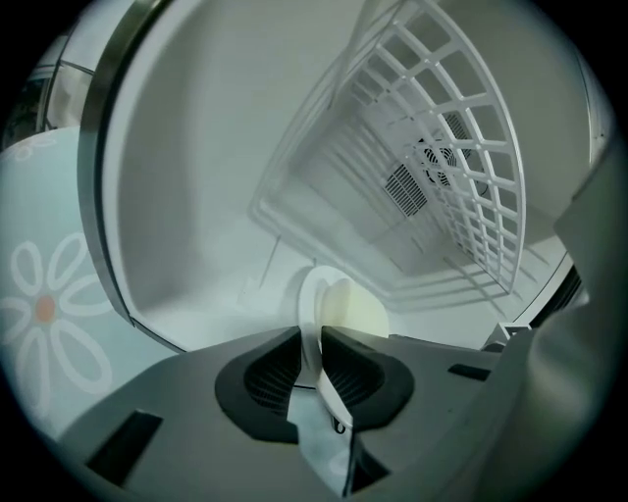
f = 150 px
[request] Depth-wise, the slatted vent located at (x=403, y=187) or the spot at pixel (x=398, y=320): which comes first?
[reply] slatted vent located at (x=403, y=187)
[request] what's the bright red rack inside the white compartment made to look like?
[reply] the rack is actually white, not red, and it looks like an open grid.
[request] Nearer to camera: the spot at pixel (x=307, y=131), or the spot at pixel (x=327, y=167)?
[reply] spot at pixel (x=307, y=131)
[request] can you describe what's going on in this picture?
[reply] a gripper with black ridged fingertips is holding something pale and thin in front of a white, box-like interior. inside there's a white grid-like rack and some dark vents at the back. off to the left is a light blue surface with a white flower pattern.
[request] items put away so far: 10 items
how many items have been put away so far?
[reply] 10 items have been put away so far.
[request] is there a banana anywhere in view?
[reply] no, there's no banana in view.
